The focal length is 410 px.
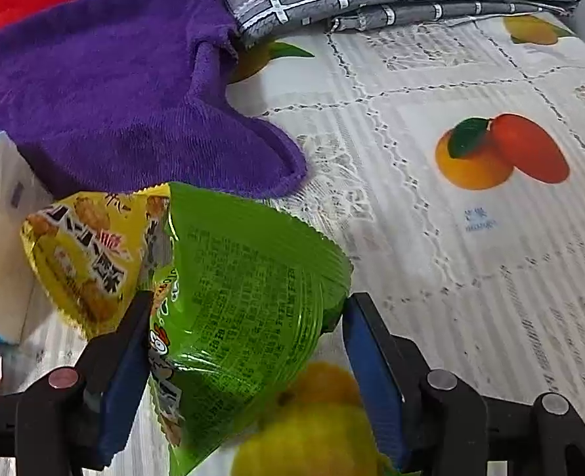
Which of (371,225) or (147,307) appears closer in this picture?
(147,307)

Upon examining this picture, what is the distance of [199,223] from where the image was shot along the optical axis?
93 mm

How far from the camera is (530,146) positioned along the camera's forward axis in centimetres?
19.1

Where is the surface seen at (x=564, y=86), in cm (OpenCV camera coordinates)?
(19.0, -9.6, 21.7)

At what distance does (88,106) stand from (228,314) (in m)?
0.214

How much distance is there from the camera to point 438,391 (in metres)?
0.076

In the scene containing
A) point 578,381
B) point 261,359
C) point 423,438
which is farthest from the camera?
point 578,381

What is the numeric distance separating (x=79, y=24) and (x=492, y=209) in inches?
14.15

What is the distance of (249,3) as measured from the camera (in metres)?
0.239

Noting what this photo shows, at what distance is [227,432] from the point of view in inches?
4.11

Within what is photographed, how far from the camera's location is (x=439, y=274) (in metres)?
0.159

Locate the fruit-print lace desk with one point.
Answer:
(507, 212)

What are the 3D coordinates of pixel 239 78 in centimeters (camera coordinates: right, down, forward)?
(-3.2, -9.9, 23.6)

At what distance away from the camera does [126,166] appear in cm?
17.9

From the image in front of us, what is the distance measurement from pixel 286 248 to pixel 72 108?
218 millimetres

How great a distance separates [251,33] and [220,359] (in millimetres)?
220

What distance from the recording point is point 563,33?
0.837ft

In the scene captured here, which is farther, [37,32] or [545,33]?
[37,32]
